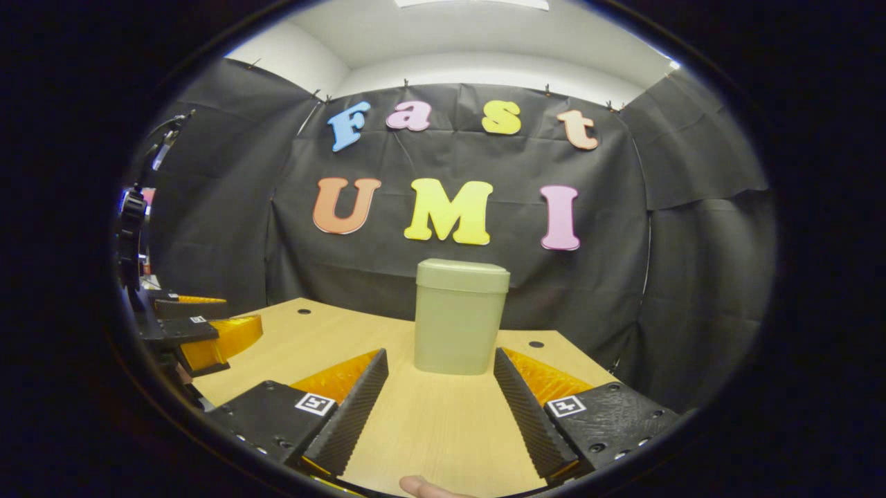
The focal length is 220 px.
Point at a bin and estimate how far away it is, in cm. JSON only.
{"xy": [459, 316], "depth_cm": 44.4}
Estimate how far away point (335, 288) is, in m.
0.876
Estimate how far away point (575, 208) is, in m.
0.782
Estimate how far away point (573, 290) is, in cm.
79.2
